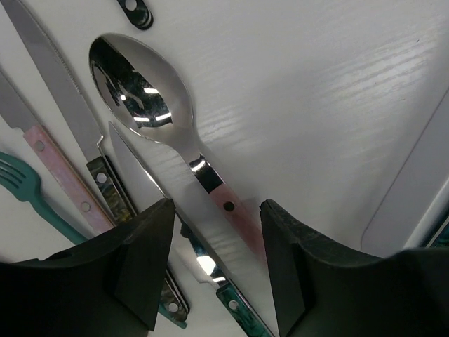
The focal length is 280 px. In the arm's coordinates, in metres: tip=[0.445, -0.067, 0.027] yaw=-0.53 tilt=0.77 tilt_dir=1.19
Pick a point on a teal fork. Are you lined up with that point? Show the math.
Teal fork: at (19, 178)
Going straight down, the gripper lands at: (217, 199)
Gap right in the image ≈ -0.132 m
Gap up in the image ≈ 0.010 m
Image right, in the arm's axes = (cos(yaw), sin(yaw)) = (cos(-0.53), sin(-0.53)) = (0.863, -0.506)
Image up, in the arm's axes = (-sin(yaw), cos(yaw)) = (0.506, 0.863)
Move = gap right × image right + gap up × image up = -0.132 × (0.863, -0.506) + 0.010 × (0.506, 0.863) = (-0.109, 0.075) m
Target = tip + move = (0.445, -0.067) + (-0.109, 0.075) = (0.336, 0.008) m
Distance to move = √((-0.109)² + 0.075²) = 0.132 m
Lined up (within 0.02 m)? 0.132 ≥ 0.02, so no
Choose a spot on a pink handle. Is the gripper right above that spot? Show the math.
Pink handle: at (36, 136)
Going straight down, the gripper lands at: (217, 199)
Gap right in the image ≈ -0.110 m
Gap up in the image ≈ 0.036 m
Image right, in the arm's axes = (cos(yaw), sin(yaw)) = (cos(-0.53), sin(-0.53)) = (0.863, -0.506)
Image up, in the arm's axes = (-sin(yaw), cos(yaw)) = (0.506, 0.863)
Move = gap right × image right + gap up × image up = -0.110 × (0.863, -0.506) + 0.036 × (0.506, 0.863) = (-0.077, 0.087) m
Target = tip + move = (0.445, -0.067) + (-0.077, 0.087) = (0.368, 0.020) m
Distance to move = √((-0.077)² + 0.087²) = 0.116 m
Lined up (within 0.02 m)? 0.116 ≥ 0.02, so no
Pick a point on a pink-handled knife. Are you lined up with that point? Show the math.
Pink-handled knife: at (16, 114)
Going straight down, the gripper lands at: (217, 199)
Gap right in the image ≈ -0.126 m
Gap up in the image ≈ 0.050 m
Image right, in the arm's axes = (cos(yaw), sin(yaw)) = (cos(-0.53), sin(-0.53)) = (0.863, -0.506)
Image up, in the arm's axes = (-sin(yaw), cos(yaw)) = (0.506, 0.863)
Move = gap right × image right + gap up × image up = -0.126 × (0.863, -0.506) + 0.050 × (0.506, 0.863) = (-0.083, 0.107) m
Target = tip + move = (0.445, -0.067) + (-0.083, 0.107) = (0.362, 0.040) m
Distance to move = √((-0.083)² + 0.107²) = 0.135 m
Lined up (within 0.02 m)? 0.135 ≥ 0.02, so no
